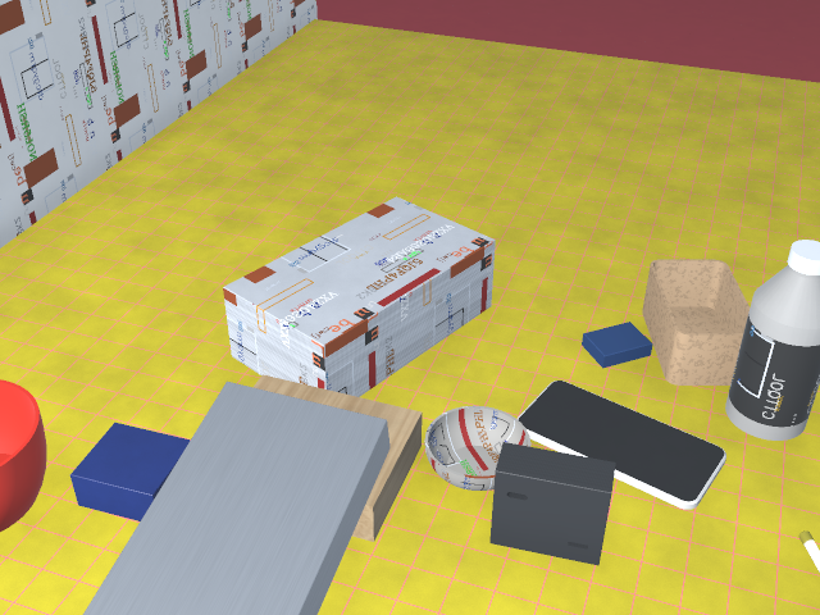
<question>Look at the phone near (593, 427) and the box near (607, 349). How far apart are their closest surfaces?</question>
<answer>4.3 centimeters</answer>
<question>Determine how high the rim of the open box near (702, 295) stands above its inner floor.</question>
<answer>5.3 centimeters</answer>
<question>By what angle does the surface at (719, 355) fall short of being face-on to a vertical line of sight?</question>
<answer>90°</answer>
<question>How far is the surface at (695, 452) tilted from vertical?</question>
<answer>90°</answer>
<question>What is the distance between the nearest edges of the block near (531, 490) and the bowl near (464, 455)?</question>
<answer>0.7 centimeters</answer>
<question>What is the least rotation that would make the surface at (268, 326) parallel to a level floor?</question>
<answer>90°</answer>
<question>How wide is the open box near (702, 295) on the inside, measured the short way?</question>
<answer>6.8 centimeters</answer>
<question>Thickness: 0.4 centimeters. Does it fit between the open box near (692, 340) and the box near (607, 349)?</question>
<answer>yes</answer>
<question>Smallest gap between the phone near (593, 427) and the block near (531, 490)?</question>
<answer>5.6 centimeters</answer>
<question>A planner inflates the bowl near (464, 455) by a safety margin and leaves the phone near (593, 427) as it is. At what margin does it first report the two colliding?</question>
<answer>2.1 centimeters</answer>
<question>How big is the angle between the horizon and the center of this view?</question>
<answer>35°</answer>
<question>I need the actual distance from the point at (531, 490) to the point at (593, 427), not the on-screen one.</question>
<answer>15.0 centimeters</answer>
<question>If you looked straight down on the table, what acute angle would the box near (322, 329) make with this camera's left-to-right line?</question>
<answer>48°</answer>
